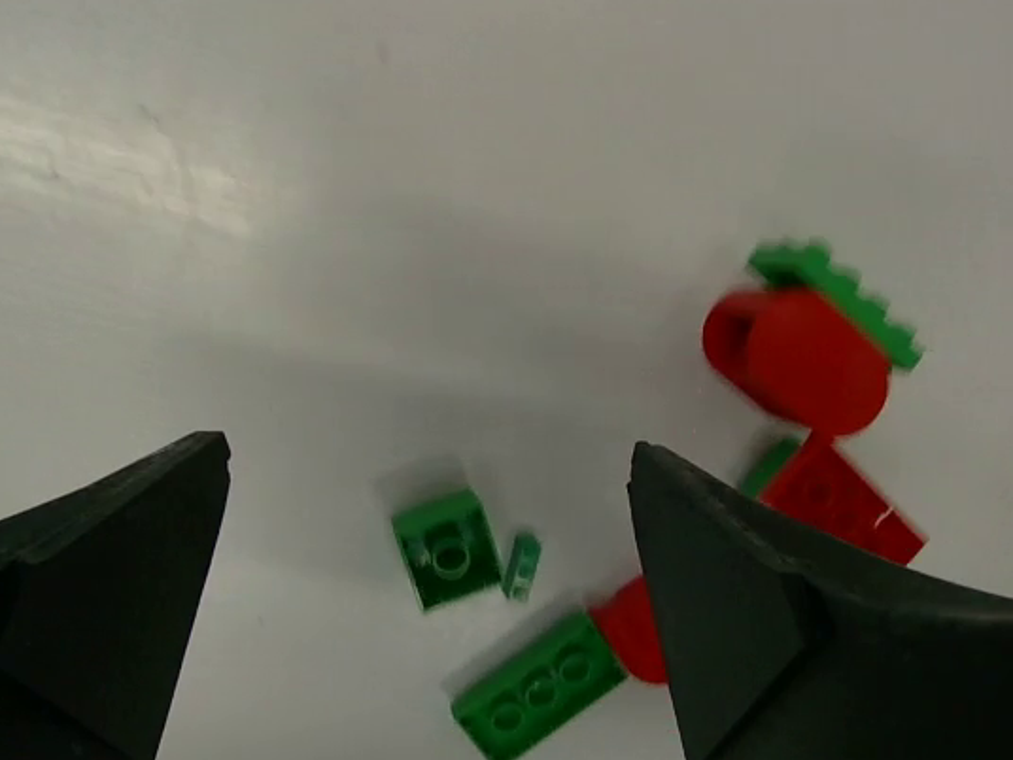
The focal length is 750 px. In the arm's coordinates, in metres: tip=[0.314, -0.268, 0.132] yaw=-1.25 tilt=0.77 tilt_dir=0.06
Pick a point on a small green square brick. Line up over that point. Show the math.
Small green square brick: at (443, 535)
Where the gripper would land: (359, 375)
Error right in the image ≈ 0.026 m
Error up in the image ≈ -0.055 m
Image right, in the arm's axes = (cos(yaw), sin(yaw)) = (cos(-1.25), sin(-1.25)) = (0.315, -0.949)
Image up, in the arm's axes = (-sin(yaw), cos(yaw)) = (0.949, 0.315)
Move = error right × image right + error up × image up = 0.026 × (0.315, -0.949) + (-0.055) × (0.949, 0.315) = (-0.044, -0.042) m
New position = tip + move = (0.314, -0.268) + (-0.044, -0.042) = (0.270, -0.310) m
Length of the move = √((-0.044)² + (-0.042)²) = 0.061 m
Lined up before moving (within 0.02 m)? 0.061 ≥ 0.02, so no
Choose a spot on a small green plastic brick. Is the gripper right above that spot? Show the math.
Small green plastic brick: at (569, 668)
Where the gripper would land: (359, 375)
Error right in the image ≈ 0.077 m
Error up in the image ≈ -0.116 m
Image right, in the arm's axes = (cos(yaw), sin(yaw)) = (cos(-1.25), sin(-1.25)) = (0.315, -0.949)
Image up, in the arm's axes = (-sin(yaw), cos(yaw)) = (0.949, 0.315)
Move = error right × image right + error up × image up = 0.077 × (0.315, -0.949) + (-0.116) × (0.949, 0.315) = (-0.086, -0.110) m
New position = tip + move = (0.314, -0.268) + (-0.086, -0.110) = (0.228, -0.378) m
Length of the move = √((-0.086)² + (-0.110)²) = 0.140 m
Lined up (within 0.02 m)? 0.140 ≥ 0.02, so no
